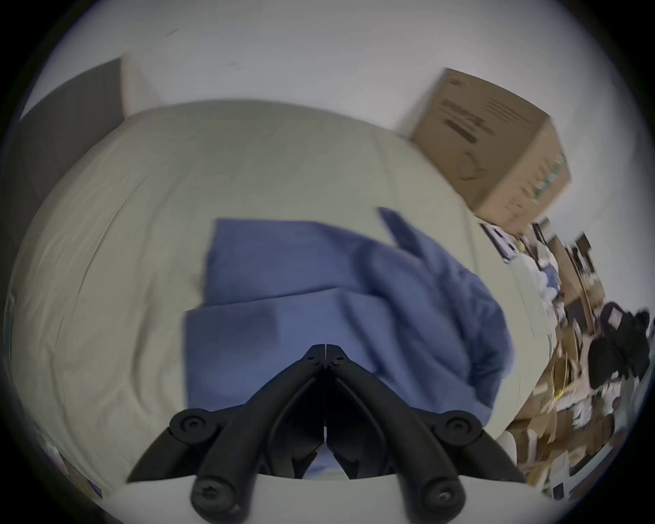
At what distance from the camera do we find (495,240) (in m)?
0.491

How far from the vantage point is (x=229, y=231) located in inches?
9.01

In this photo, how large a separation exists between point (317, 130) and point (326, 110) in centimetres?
33.7

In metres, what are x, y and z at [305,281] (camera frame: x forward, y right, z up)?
(0.218, -0.026, -0.021)

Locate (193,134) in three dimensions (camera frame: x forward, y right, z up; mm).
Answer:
(361, -358, 342)

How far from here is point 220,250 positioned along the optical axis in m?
0.210

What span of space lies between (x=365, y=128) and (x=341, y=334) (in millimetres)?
852

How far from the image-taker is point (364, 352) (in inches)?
7.43

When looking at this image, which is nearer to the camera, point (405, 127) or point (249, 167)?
point (249, 167)

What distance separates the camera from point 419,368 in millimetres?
190

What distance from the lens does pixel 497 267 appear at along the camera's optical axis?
0.400 m

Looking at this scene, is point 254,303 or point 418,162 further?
point 418,162

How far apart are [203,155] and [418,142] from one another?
982 millimetres

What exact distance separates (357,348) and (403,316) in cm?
7.4

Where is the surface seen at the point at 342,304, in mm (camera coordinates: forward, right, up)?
(207, 16, -46)

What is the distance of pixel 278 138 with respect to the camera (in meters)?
0.423

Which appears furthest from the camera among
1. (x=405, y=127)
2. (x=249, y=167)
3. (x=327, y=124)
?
(x=405, y=127)

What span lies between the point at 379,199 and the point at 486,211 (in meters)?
0.518

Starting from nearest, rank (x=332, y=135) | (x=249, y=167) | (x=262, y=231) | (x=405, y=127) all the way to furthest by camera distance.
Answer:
(x=262, y=231)
(x=249, y=167)
(x=332, y=135)
(x=405, y=127)

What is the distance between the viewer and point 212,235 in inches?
8.69

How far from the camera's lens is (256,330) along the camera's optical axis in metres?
0.168

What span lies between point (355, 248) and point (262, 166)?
9.58 inches

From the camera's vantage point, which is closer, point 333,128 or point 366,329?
point 366,329
